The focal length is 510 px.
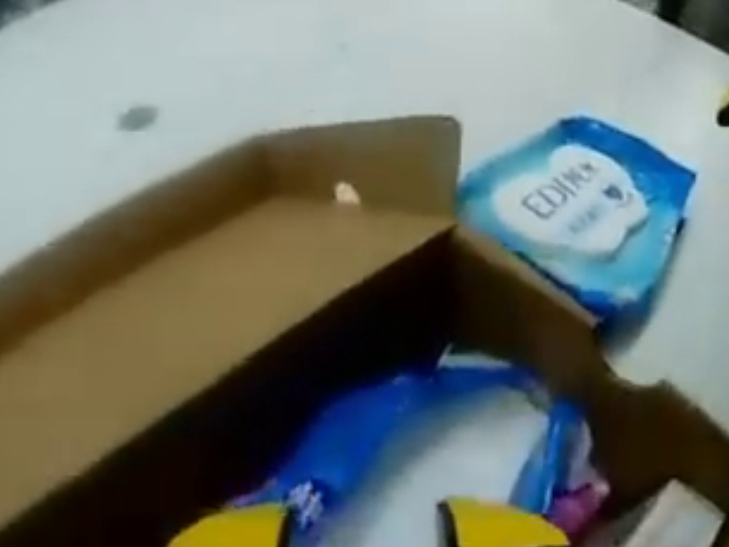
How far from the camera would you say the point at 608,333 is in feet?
0.82

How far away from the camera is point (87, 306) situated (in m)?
0.24

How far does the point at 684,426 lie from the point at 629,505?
4.7 cm

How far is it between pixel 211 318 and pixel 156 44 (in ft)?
1.51

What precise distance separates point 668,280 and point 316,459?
0.24m

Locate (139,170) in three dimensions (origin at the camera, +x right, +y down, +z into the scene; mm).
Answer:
(-166, -76, 342)

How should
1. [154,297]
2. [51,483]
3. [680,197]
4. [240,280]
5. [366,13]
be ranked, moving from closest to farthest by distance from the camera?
[51,483] → [240,280] → [154,297] → [680,197] → [366,13]

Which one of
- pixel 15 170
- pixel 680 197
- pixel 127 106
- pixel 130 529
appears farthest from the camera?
pixel 127 106

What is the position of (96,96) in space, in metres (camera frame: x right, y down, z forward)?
(-0.263, -0.174, 0.424)

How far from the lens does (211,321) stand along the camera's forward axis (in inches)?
6.85

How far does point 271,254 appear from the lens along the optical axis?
0.21 m

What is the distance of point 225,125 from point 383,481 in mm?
308

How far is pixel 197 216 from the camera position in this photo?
0.28 m

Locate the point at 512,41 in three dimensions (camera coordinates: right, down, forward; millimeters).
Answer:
(157, -247, 482)

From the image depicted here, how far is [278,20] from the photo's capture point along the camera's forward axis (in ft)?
1.70

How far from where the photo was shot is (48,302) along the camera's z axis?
0.23m

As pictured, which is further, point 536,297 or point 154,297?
point 154,297

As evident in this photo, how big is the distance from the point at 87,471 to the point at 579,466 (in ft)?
0.52

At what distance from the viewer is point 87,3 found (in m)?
0.65

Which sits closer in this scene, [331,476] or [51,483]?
[51,483]

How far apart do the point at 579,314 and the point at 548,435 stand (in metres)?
0.04

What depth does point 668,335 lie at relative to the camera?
24.7 cm

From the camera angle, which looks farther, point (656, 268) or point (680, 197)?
point (680, 197)
